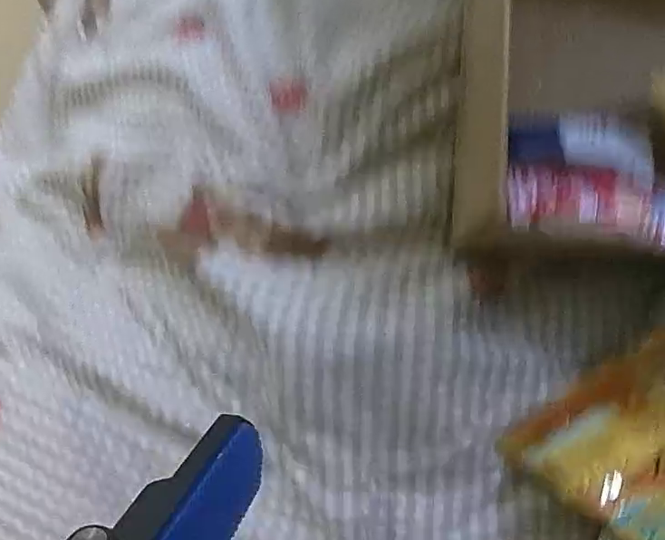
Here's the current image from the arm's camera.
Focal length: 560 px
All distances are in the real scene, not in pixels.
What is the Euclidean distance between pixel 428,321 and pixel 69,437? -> About 157 mm
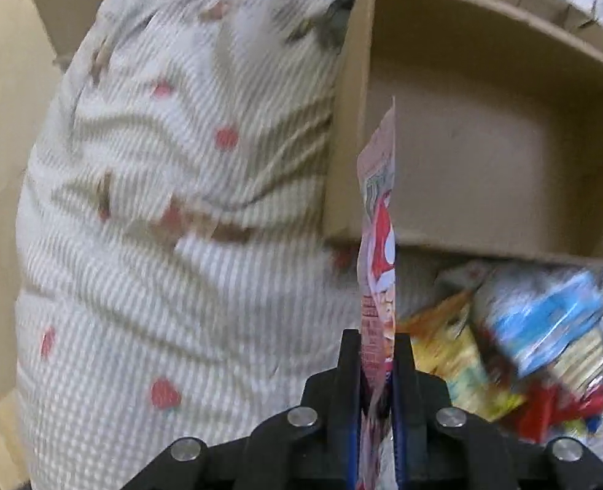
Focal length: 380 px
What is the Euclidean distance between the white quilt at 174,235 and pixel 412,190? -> About 191 mm
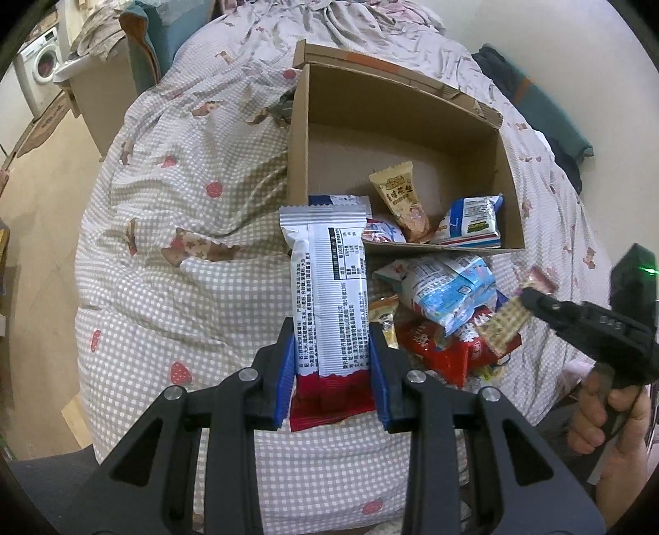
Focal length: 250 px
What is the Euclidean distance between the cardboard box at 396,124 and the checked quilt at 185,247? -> About 294 mm
